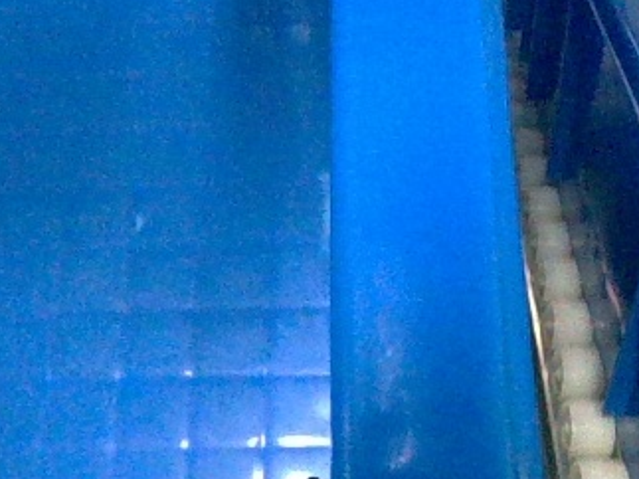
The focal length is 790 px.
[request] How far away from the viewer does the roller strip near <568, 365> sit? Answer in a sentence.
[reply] The roller strip near <568, 365> is at a depth of 347 mm.
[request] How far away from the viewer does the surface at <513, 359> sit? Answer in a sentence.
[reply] The surface at <513, 359> is at a depth of 70 mm.
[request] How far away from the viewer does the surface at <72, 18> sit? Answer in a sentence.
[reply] The surface at <72, 18> is at a depth of 298 mm.
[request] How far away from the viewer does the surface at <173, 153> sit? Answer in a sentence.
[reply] The surface at <173, 153> is at a depth of 270 mm.
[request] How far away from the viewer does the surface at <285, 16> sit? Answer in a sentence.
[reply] The surface at <285, 16> is at a depth of 290 mm.
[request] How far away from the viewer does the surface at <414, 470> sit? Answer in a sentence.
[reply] The surface at <414, 470> is at a depth of 66 mm.
